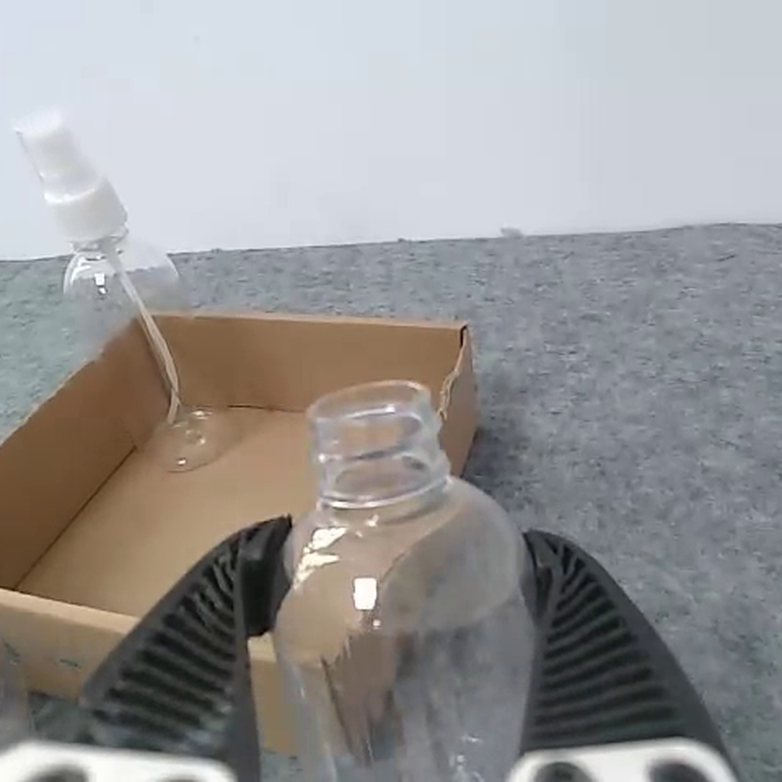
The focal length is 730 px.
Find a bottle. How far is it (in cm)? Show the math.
Position in the image: (121, 281)
Endpoints: (36, 118), (211, 462)
Apparent span = sqrt((211 - 36)^2 + (462 - 118)^2) = 386 px
True span: about 14.6 cm
Depth = focal length * true span / apparent span = 730 * 14.6 / 386 = 27.6 cm
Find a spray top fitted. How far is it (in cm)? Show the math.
Position in the image: (85, 204)
Endpoints: (44, 190), (91, 165)
Apparent span = sqrt((91 - 44)^2 + (190 - 165)^2) = 53 px
True span: about 1.8 cm
Depth = focal length * true span / apparent span = 730 * 1.8 / 53 = 24.8 cm
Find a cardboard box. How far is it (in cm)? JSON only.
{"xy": [67, 533], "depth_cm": 29.4}
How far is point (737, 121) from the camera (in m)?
0.392
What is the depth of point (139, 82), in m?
0.424
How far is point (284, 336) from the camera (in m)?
0.309
